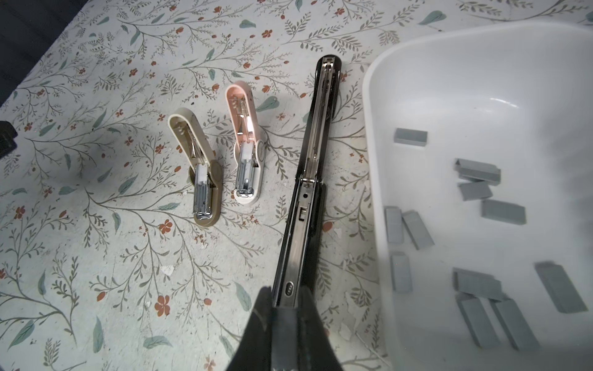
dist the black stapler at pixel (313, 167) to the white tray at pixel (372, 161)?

6.0 centimetres

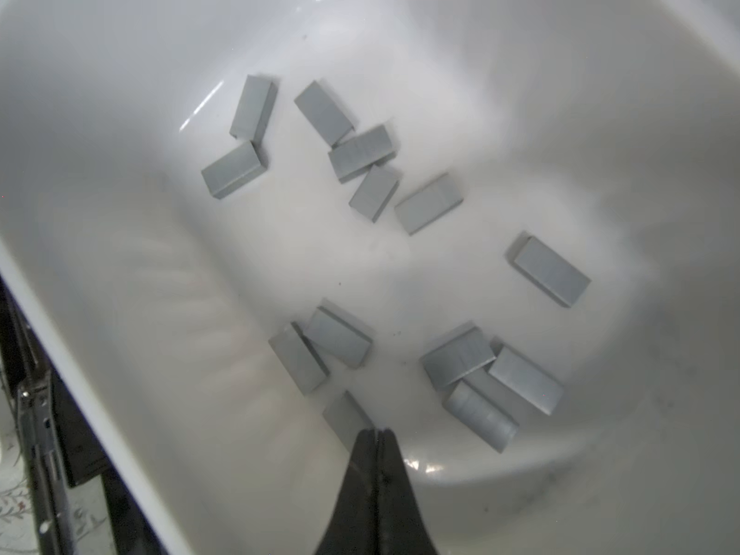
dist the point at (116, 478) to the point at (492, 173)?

19.7 centimetres

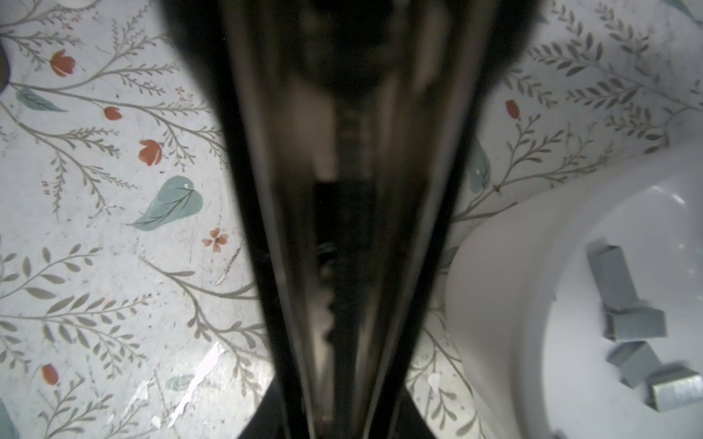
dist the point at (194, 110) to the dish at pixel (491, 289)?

14.1 centimetres

